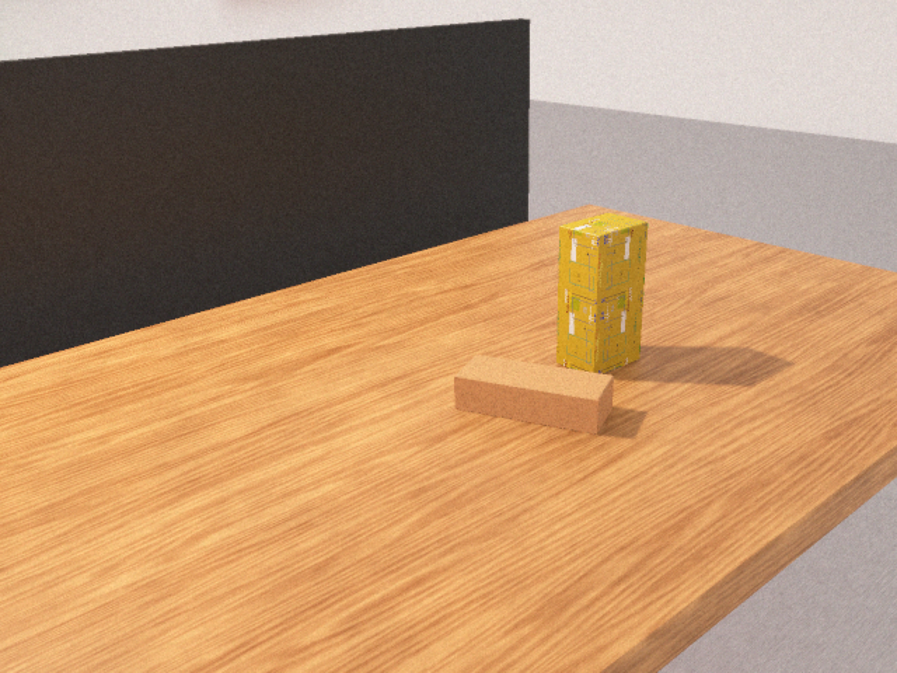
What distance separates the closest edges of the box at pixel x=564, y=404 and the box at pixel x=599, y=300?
Roughly 46 mm
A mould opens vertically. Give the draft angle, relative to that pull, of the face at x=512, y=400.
Roughly 0 degrees
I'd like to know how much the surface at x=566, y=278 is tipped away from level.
Roughly 90 degrees
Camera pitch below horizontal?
Roughly 23 degrees
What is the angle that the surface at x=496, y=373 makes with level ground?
Roughly 0 degrees
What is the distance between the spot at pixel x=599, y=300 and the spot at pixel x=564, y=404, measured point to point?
Roughly 104 mm
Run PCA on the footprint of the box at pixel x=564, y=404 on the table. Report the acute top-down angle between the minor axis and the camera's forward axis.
Roughly 24 degrees
